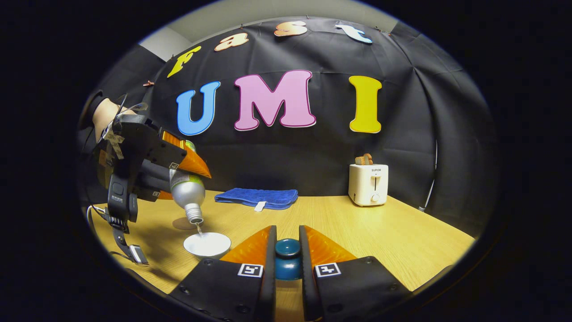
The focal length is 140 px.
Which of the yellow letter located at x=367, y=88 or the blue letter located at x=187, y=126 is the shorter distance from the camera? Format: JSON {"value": "yellow letter"}
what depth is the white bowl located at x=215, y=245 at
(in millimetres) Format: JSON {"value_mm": 174}
